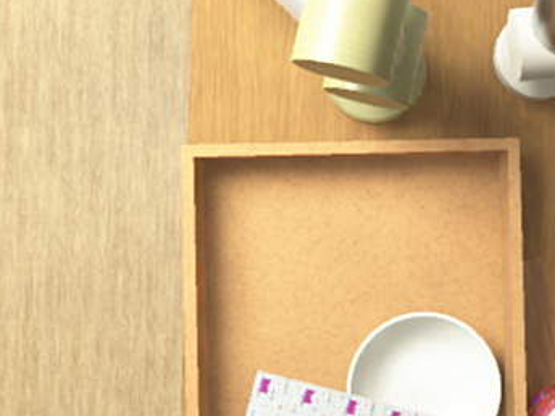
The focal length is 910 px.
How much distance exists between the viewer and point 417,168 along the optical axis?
3.734 feet

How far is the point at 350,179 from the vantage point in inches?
45.13

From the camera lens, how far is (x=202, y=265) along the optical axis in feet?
3.73

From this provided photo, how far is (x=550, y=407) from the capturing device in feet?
3.36

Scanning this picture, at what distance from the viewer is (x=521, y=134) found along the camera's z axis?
3.702 feet

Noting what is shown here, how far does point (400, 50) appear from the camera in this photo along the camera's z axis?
0.94m

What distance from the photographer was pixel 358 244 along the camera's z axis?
45.04 inches

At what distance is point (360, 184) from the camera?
114.5 centimetres

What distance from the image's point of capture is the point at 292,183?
3.785 feet
